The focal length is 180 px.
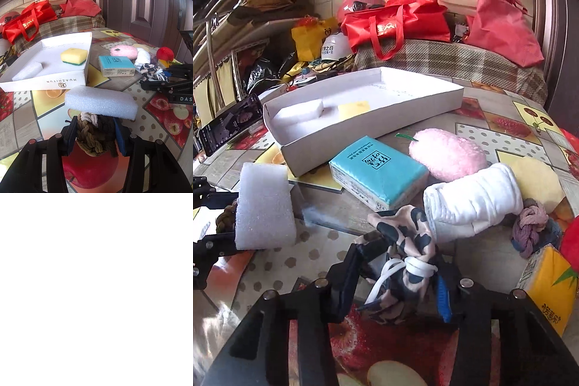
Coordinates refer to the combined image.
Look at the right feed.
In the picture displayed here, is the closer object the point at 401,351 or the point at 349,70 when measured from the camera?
the point at 401,351

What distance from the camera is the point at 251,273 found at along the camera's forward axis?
0.370 ft

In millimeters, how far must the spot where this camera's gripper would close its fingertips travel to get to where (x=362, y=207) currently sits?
50

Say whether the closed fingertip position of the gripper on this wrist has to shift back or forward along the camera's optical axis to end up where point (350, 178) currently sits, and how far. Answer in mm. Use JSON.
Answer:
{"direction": "forward", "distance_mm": 19}

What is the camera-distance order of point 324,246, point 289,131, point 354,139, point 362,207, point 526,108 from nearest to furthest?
point 324,246 → point 362,207 → point 354,139 → point 289,131 → point 526,108

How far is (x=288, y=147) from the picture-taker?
0.154 m

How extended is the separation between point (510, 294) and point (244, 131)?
1.483 feet

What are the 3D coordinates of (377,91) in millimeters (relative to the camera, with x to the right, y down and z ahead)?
(-20, -216, 349)

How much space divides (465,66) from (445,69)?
73 mm

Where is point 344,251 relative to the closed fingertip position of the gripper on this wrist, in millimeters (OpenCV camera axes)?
(-38, 1, 2)

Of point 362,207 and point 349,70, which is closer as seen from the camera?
point 362,207

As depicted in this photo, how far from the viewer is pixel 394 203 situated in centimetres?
12.9

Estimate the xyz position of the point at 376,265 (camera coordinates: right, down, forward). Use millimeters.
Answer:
(-6, 45, 109)

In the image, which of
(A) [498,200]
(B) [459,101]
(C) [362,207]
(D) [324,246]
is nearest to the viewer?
(A) [498,200]

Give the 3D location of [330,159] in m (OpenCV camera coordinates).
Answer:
(-0.062, -0.038, 0.197)

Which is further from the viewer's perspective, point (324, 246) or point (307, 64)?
point (307, 64)

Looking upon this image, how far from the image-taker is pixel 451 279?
0.077 m

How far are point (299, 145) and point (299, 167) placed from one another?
0.086 feet

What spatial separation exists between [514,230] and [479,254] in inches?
1.29

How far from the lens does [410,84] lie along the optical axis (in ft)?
1.141

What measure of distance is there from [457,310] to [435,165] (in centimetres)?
10.6

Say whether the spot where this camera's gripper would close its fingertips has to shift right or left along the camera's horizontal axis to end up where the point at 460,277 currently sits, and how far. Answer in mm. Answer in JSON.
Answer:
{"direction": "right", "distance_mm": 30}

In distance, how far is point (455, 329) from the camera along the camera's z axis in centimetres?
8.7

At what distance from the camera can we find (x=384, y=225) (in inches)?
4.12

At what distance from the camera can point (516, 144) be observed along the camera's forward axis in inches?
8.66

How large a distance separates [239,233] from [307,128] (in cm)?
20.2

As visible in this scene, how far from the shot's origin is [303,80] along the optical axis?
0.486 meters
